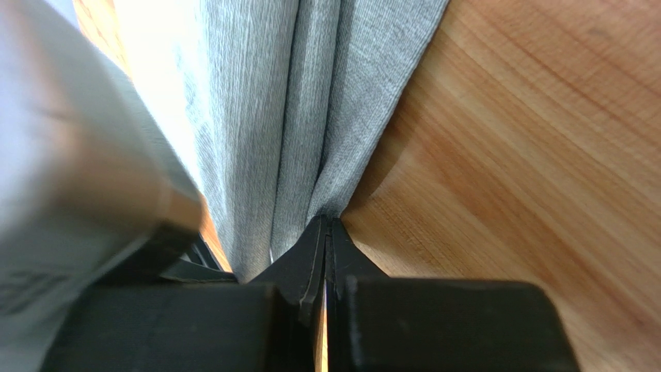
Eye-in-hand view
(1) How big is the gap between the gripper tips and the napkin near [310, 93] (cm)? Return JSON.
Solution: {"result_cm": 6}
